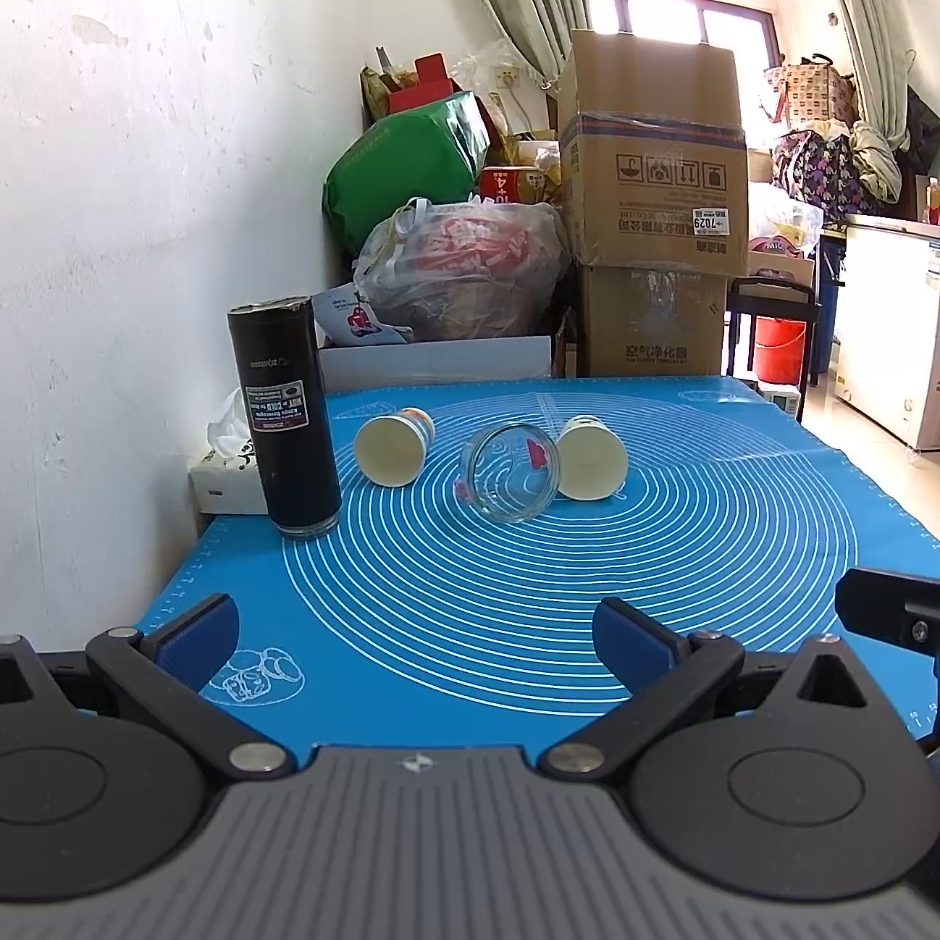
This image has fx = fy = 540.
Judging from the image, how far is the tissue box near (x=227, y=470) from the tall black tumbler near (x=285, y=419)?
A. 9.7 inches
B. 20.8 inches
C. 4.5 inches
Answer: C. 4.5 inches
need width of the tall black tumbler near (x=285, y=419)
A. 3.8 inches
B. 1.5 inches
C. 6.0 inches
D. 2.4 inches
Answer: D. 2.4 inches
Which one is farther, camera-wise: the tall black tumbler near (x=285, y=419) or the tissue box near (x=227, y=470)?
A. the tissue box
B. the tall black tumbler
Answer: A. the tissue box
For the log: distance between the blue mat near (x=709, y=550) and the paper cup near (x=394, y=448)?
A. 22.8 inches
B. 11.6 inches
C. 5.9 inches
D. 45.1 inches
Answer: B. 11.6 inches
